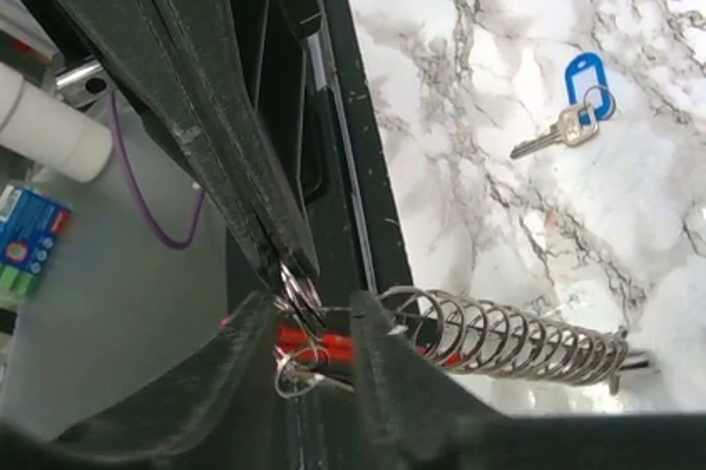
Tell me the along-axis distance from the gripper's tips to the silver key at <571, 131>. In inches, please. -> 7.4
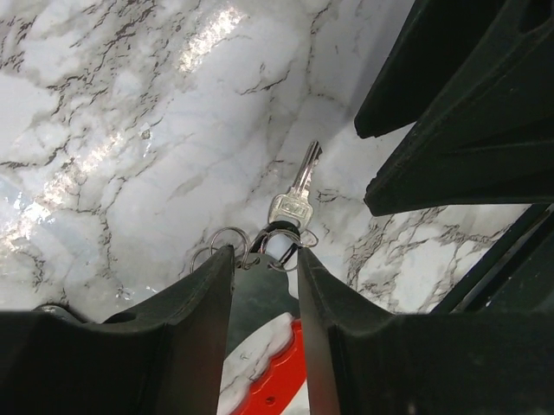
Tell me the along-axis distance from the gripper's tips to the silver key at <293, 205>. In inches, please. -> 1.7
